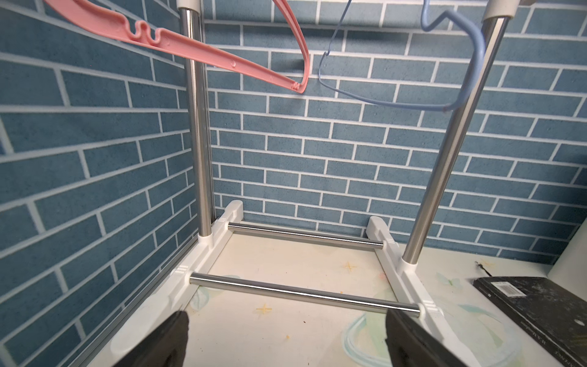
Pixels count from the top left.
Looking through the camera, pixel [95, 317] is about 30.7 centimetres away.
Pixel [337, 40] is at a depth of 42.3 centimetres.
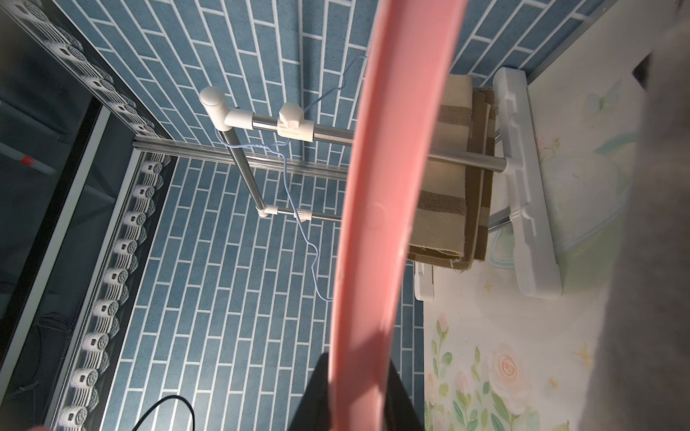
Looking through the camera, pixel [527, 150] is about 39.7 centimetres away.
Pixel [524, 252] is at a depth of 35.7 centimetres.
